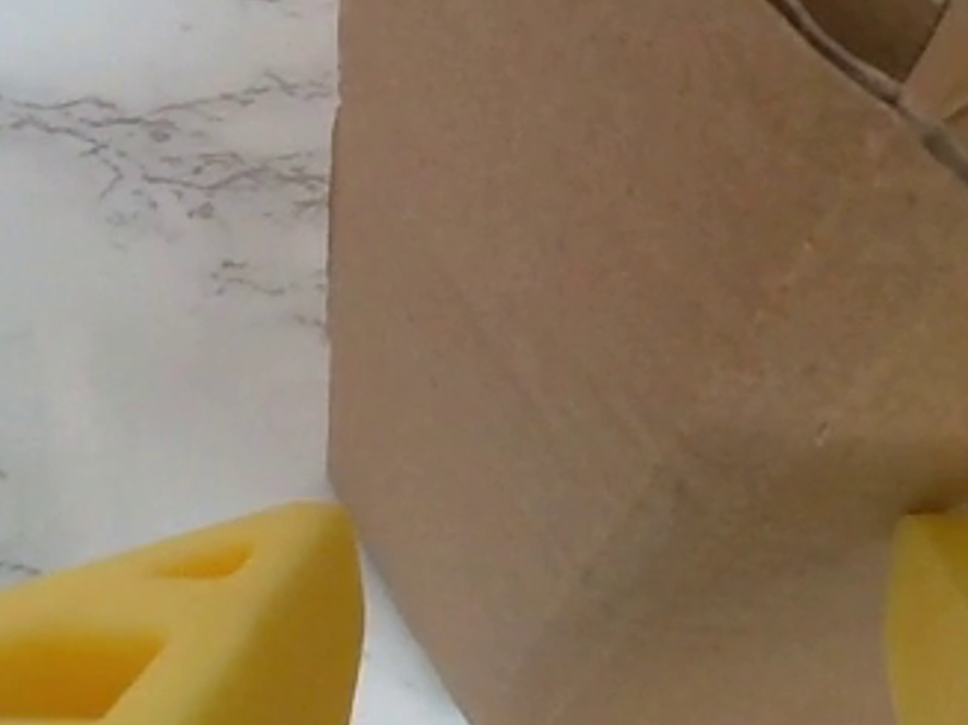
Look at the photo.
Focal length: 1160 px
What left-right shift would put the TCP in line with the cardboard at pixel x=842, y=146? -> Right by 1.1cm
